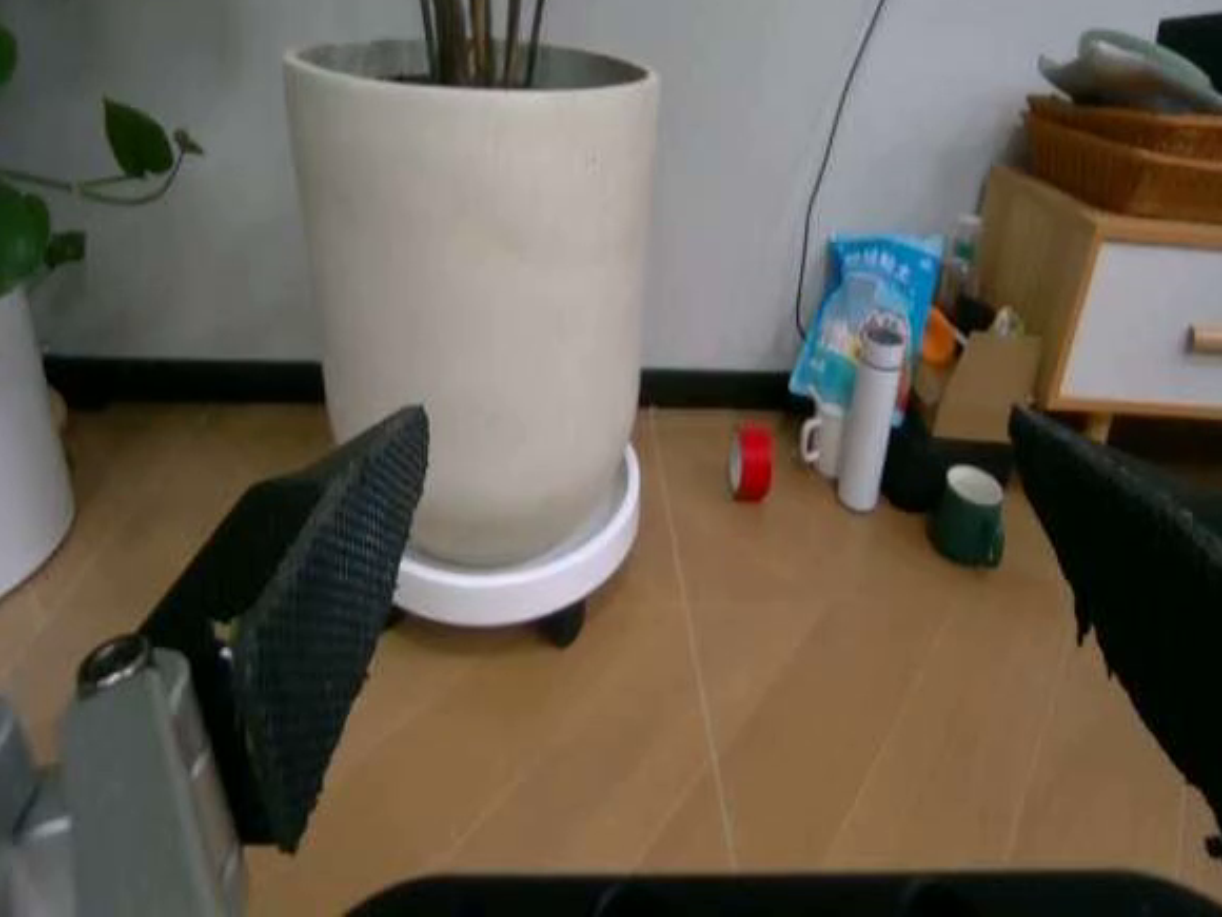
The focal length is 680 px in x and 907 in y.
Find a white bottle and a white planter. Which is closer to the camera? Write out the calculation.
White bottle: pixel (885, 346), depth: about 103.6 cm
White planter: pixel (477, 220), depth: about 63.2 cm
Compare the depths: 63.2 < 103.6
Closer: white planter
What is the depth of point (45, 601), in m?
0.87
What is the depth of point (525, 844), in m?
0.68
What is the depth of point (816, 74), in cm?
116.0
